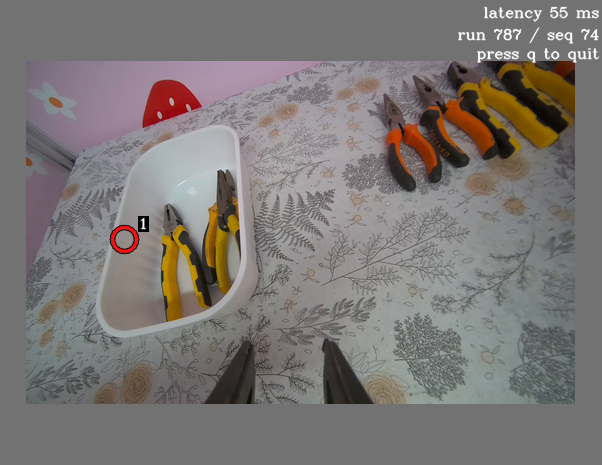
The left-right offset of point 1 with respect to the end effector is 20.3 centimetres left.
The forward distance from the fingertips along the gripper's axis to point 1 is 14.4 centimetres.
